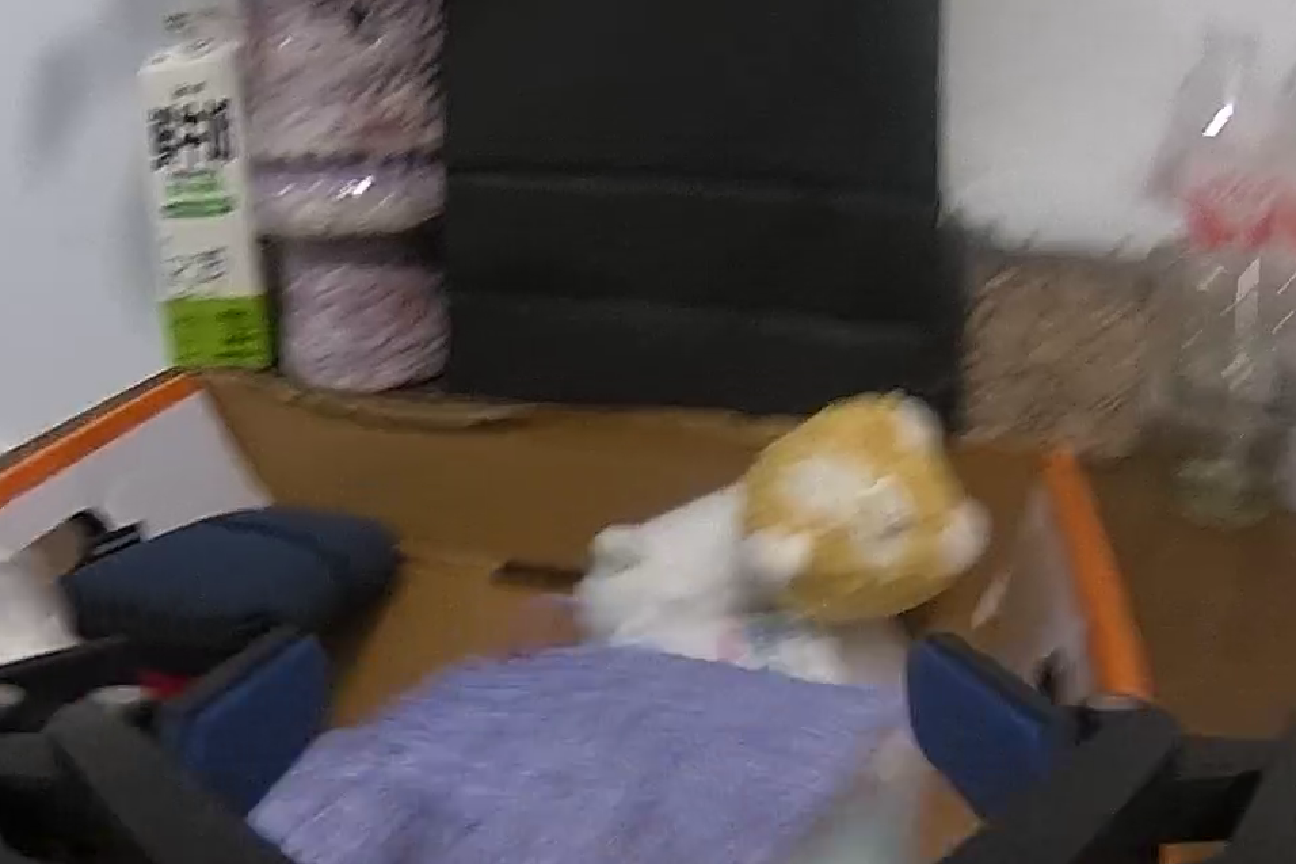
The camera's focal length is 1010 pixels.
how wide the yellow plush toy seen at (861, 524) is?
about 5.7 centimetres
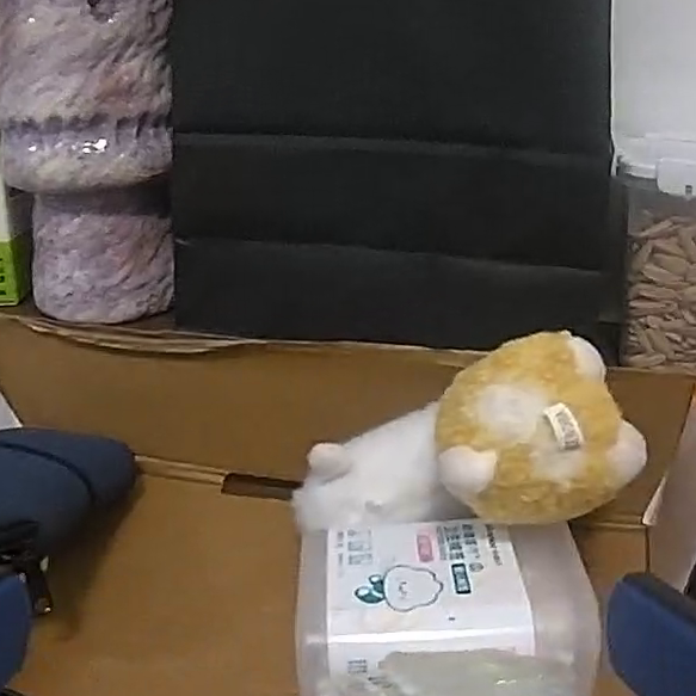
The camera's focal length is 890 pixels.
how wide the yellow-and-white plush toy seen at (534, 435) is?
about 5.4 centimetres
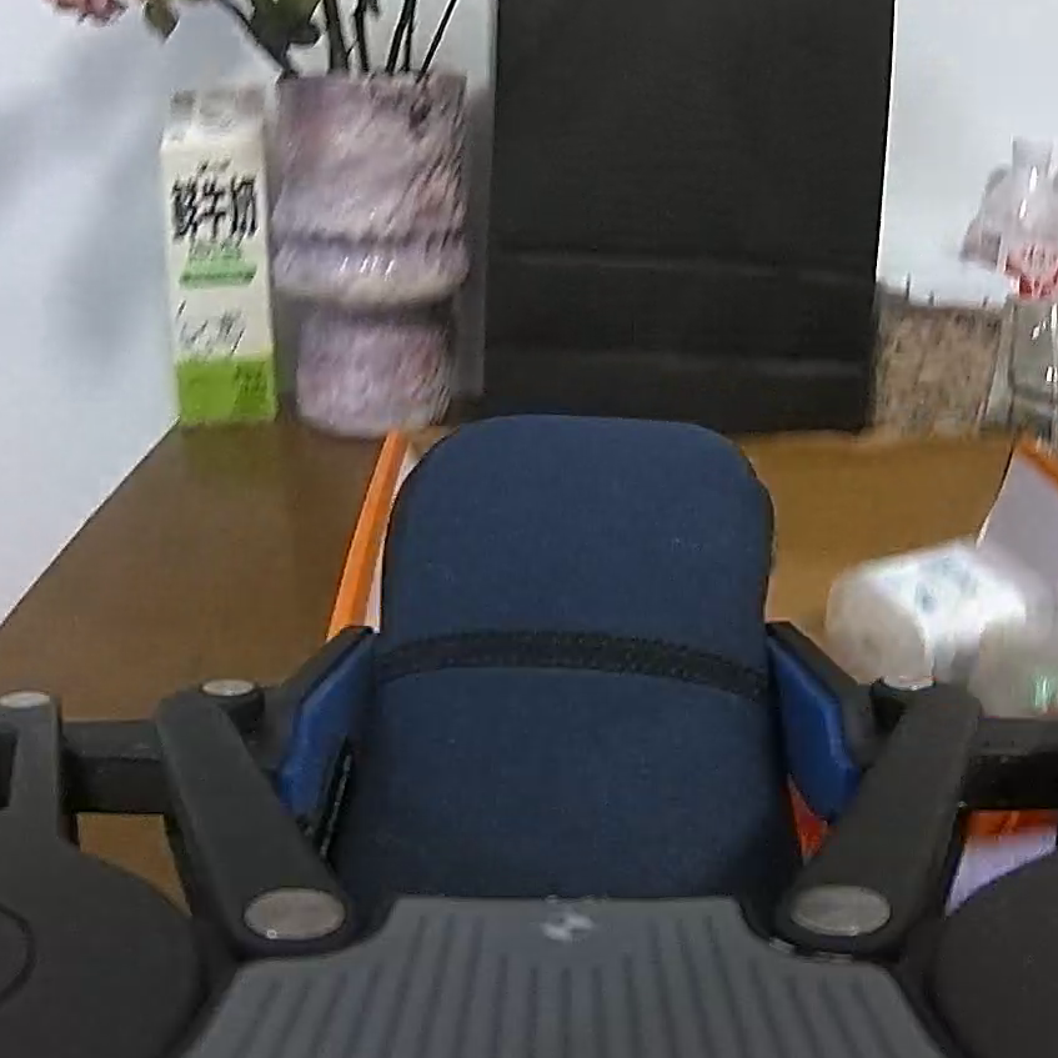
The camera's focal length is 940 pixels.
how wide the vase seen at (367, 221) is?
about 13.2 centimetres
